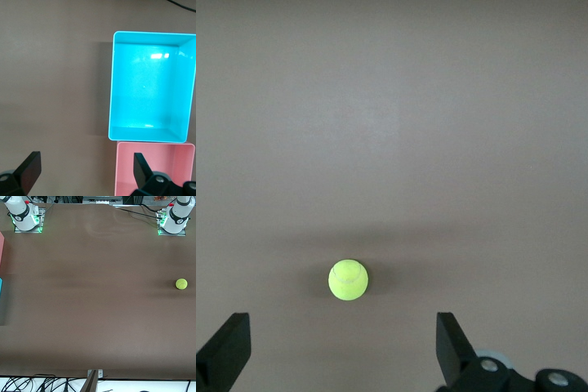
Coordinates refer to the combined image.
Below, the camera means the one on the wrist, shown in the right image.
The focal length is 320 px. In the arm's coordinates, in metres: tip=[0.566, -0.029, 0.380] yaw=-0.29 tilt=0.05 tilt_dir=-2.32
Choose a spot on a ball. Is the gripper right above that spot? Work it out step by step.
Ball: pixel (348, 281)
Going straight down, the gripper lands at: (363, 206)
Gap right in the image: about -0.024 m
Gap up in the image: about -0.108 m
Image right, in the arm's axes = (cos(yaw), sin(yaw)) = (cos(-0.29), sin(-0.29)) = (0.958, -0.286)
Image up, in the arm's axes = (-sin(yaw), cos(yaw)) = (0.286, 0.958)
Move = gap right * image right + gap up * image up = -0.024 * (0.958, -0.286) + (-0.108) * (0.286, 0.958) = (-0.054, -0.097) m
Target = tip + move = (0.566, -0.029) + (-0.054, -0.097) = (0.512, -0.126) m
Length of the move = sqrt((-0.054)^2 + (-0.097)^2) = 0.111 m
Lined up (within 0.02 m)? 0.111 >= 0.02, so no
